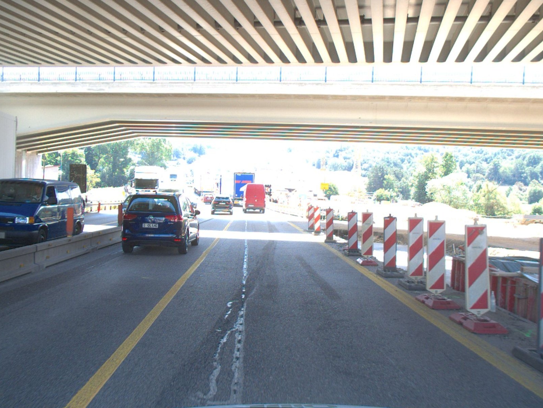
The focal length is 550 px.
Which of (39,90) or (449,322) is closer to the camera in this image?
(449,322)

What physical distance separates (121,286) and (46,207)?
6.04 m

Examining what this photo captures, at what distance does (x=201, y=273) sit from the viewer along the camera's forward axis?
37.2 ft

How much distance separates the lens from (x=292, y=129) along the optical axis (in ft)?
113

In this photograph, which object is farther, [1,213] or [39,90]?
[39,90]

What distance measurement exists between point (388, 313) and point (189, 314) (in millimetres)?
2754

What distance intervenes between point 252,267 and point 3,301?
5.89 meters

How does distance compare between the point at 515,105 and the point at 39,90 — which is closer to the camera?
the point at 515,105

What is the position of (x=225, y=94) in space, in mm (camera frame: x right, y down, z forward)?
(-2484, -5660, 29789)

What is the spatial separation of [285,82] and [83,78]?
40.7 ft

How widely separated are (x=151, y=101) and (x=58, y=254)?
21.0 meters

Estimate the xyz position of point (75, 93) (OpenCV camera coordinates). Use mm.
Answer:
(-11327, -6067, 31458)

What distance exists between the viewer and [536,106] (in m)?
28.0

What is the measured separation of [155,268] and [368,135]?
83.8 ft

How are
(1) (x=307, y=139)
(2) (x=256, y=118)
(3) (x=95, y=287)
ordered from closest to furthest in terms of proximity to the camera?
(3) (x=95, y=287), (2) (x=256, y=118), (1) (x=307, y=139)

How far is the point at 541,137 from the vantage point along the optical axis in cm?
3153

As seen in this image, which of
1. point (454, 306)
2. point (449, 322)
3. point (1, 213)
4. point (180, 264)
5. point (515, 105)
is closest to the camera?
point (449, 322)

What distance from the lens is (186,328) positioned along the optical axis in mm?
6667

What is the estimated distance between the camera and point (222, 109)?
103 feet

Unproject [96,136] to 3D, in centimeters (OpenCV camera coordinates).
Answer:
(-1253, -460, 3897)

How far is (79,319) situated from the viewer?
22.8 feet

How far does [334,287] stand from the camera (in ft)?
32.6

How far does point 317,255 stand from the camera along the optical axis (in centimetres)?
1566
